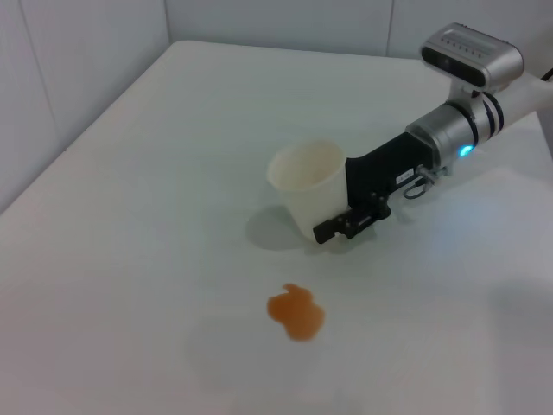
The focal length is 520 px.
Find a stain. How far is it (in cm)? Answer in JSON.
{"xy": [292, 309], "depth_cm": 46.7}
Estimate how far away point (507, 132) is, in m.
0.717
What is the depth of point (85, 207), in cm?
57.4
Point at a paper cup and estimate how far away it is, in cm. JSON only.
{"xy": [306, 172], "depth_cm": 51.2}
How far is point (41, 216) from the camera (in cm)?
56.2
